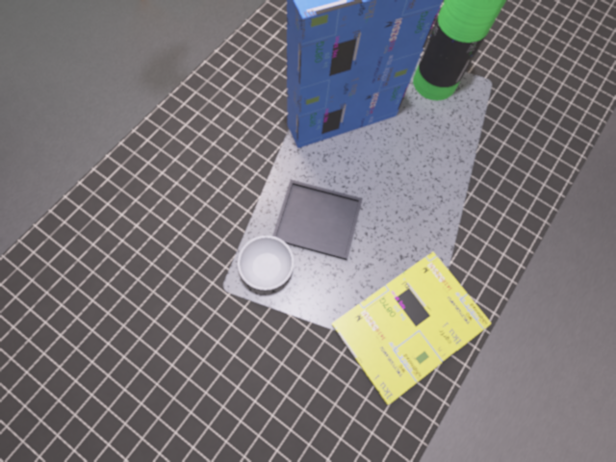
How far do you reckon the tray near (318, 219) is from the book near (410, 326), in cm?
about 23.7 cm

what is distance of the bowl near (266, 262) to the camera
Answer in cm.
about 71.4 cm

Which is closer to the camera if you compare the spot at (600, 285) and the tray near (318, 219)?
the tray near (318, 219)

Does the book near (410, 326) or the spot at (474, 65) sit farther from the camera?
the spot at (474, 65)

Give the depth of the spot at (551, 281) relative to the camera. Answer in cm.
about 154.5 cm

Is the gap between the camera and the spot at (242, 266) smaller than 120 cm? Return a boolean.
true

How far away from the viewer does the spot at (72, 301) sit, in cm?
about 68.2 cm

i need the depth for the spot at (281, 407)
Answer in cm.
about 64.3 cm

